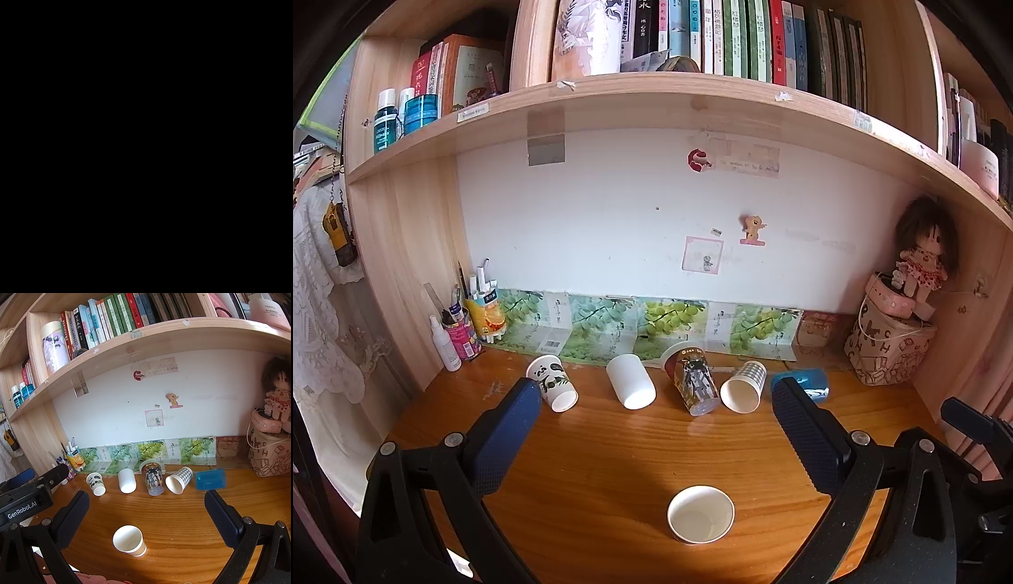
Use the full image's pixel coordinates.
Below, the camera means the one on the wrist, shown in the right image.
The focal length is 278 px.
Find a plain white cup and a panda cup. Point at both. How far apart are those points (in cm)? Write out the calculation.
Plain white cup: at (631, 381), depth ≈ 44.5 cm
Panda cup: at (553, 383), depth ≈ 42.3 cm
Offset in the image plane ≈ 12.9 cm
Depth offset = 44.5 - 42.3 = 2.2 cm
Distance = sqrt(offset in the image plane^2 + depth offset^2) = sqrt(12.9^2 + 2.2^2) = 13.1 cm
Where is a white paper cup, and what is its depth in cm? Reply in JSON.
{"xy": [700, 514], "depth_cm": 28.2}
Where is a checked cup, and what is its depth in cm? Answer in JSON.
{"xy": [744, 387], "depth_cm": 44.0}
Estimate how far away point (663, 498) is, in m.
0.312
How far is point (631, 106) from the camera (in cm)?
20.9
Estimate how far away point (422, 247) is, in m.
0.410
